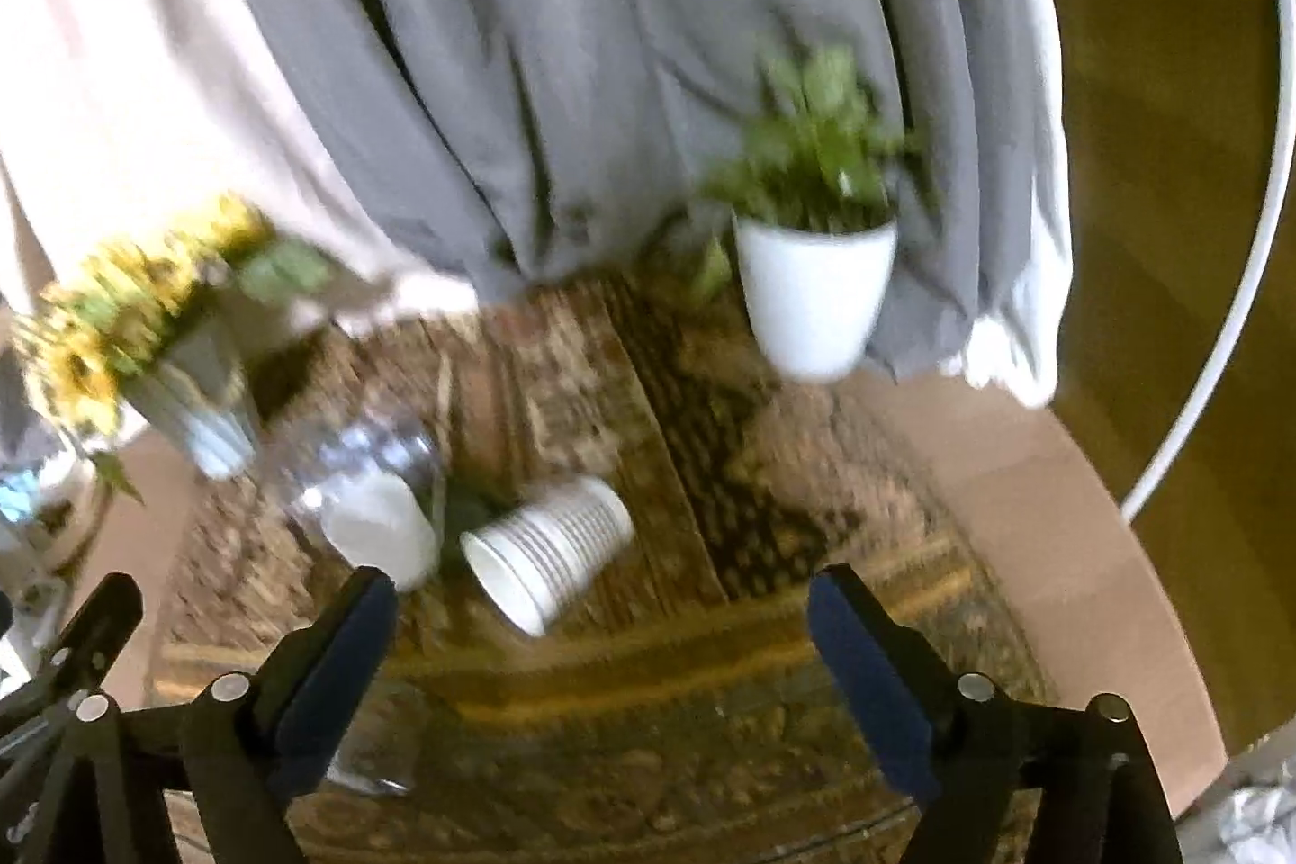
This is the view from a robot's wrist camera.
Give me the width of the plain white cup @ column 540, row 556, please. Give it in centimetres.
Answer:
7
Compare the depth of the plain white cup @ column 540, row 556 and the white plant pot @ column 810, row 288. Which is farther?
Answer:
white plant pot
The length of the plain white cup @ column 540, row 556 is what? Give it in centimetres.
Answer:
11
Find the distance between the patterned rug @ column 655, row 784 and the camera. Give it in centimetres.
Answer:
26
